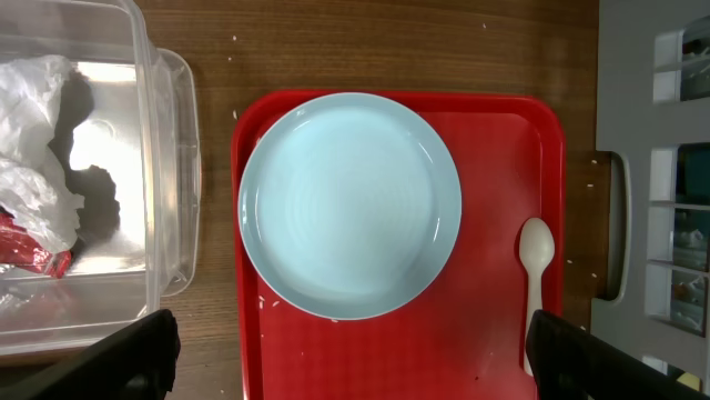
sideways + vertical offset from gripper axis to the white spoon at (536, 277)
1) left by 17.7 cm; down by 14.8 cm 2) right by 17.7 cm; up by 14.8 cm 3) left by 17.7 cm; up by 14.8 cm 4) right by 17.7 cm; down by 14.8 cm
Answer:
4) right by 17.7 cm; down by 14.8 cm
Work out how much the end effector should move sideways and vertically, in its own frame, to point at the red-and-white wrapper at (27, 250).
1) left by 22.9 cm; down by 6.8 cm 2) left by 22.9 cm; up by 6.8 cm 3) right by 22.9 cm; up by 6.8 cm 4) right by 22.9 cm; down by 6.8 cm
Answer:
1) left by 22.9 cm; down by 6.8 cm
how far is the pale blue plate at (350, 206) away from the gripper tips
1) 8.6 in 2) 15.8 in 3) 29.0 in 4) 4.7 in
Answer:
1) 8.6 in
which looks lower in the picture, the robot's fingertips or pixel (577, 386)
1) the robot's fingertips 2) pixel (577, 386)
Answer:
2) pixel (577, 386)
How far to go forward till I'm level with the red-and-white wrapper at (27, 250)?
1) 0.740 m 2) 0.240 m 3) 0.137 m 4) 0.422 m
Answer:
3) 0.137 m
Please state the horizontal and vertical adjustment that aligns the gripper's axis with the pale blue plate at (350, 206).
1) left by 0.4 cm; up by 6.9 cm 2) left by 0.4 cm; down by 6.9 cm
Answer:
2) left by 0.4 cm; down by 6.9 cm
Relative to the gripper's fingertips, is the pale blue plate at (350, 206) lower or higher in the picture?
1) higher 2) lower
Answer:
1) higher
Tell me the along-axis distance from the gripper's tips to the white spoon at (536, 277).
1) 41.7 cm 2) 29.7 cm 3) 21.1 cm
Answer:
3) 21.1 cm
